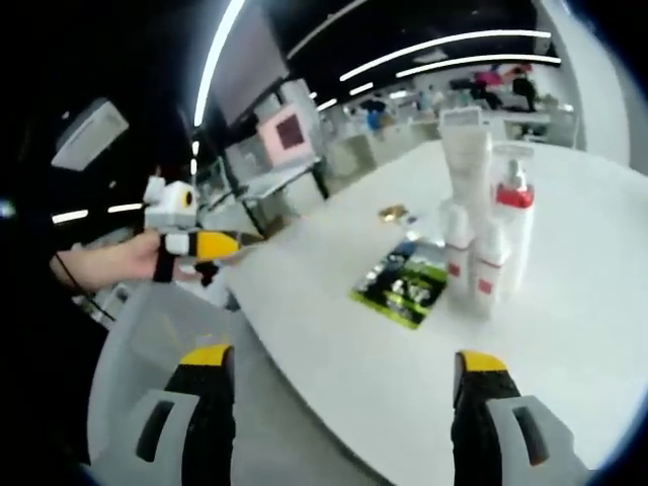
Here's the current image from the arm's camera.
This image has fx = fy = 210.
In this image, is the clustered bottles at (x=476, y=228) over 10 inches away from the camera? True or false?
false
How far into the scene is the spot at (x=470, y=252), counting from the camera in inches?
7.1 inches
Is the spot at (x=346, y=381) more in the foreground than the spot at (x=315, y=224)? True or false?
true
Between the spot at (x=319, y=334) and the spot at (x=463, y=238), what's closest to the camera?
the spot at (x=463, y=238)
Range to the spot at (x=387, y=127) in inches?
101.5 inches
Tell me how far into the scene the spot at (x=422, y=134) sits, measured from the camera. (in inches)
87.0 inches
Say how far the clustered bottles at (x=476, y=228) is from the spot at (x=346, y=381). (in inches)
7.9 inches
